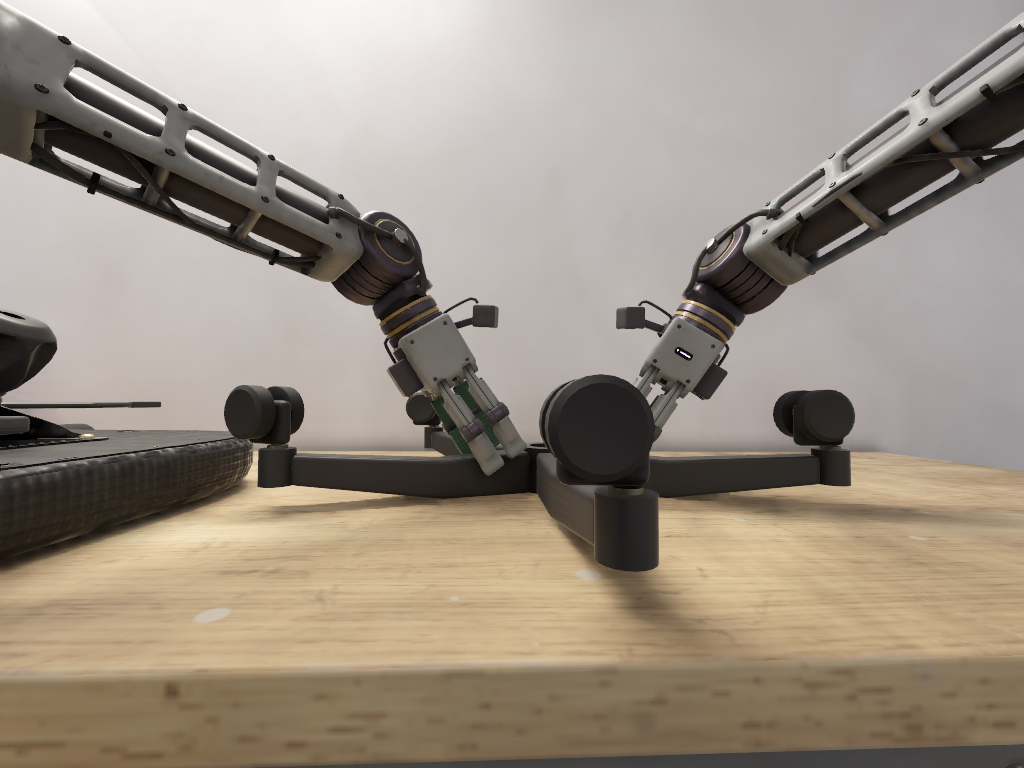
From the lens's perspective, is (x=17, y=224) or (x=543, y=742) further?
(x=17, y=224)

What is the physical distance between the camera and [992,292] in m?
0.928

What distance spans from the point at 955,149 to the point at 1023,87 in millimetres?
39

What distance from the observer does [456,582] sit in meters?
0.240

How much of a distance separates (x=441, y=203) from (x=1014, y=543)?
0.910 metres

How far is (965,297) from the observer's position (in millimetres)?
924

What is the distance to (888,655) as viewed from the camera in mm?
175

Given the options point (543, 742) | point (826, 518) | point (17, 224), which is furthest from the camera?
point (17, 224)

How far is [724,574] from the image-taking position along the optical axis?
0.834 feet

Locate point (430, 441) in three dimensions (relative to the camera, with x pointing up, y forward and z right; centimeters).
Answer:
(-9.6, 71.0, -13.6)

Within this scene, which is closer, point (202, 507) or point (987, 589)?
point (987, 589)

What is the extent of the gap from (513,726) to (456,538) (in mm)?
158

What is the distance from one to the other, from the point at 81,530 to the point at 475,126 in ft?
2.953

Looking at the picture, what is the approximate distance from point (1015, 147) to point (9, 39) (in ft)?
2.033

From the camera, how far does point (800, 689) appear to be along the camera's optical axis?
17.1cm

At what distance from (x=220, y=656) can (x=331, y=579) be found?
75mm

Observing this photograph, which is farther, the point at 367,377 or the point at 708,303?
the point at 367,377

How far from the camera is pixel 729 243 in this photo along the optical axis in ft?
1.412

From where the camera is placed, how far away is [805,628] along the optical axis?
0.194 meters

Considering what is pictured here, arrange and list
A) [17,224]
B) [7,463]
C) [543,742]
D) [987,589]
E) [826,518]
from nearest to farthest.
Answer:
[543,742]
[987,589]
[7,463]
[826,518]
[17,224]

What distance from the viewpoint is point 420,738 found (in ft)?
0.537

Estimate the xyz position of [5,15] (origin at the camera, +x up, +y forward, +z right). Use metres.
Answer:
(0.207, 0.240, -0.285)

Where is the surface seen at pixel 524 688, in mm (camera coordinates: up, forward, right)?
(-119, 166, 5)
